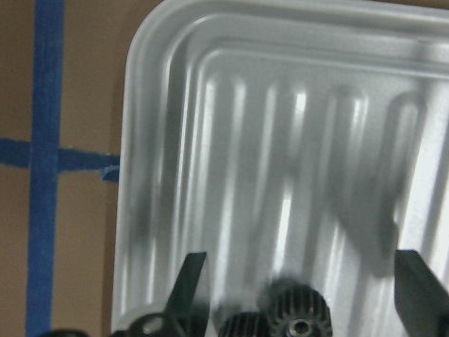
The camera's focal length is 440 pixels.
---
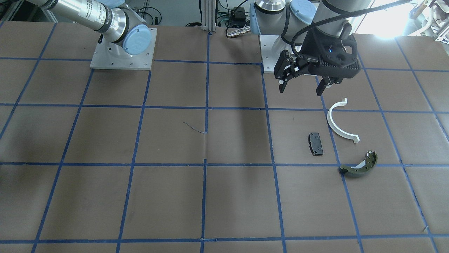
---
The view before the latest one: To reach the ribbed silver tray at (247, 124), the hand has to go left.
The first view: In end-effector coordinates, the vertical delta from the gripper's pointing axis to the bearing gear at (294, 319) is 0.4 inches down.
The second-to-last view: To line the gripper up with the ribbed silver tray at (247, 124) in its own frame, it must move 2.2 inches up.
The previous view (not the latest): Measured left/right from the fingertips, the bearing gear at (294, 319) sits 0.1 inches to the left.
